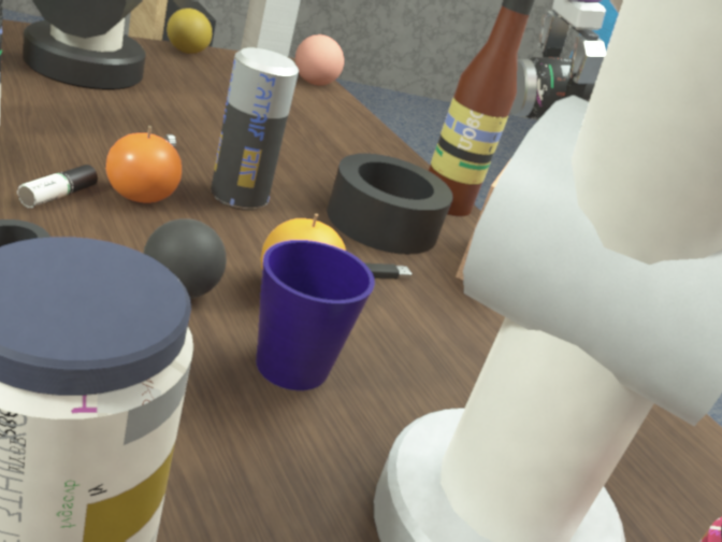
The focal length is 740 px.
| the can at [253, 128] depth from viewpoint | 627 mm |
| the cup at [303, 321]-the spot at [143, 434] closer to camera | the spot at [143, 434] |
| depth to the ball at [189, 254] | 502 mm |
| depth gap the spot at [580, 125] vs the spot at [100, 475] | 42 mm |
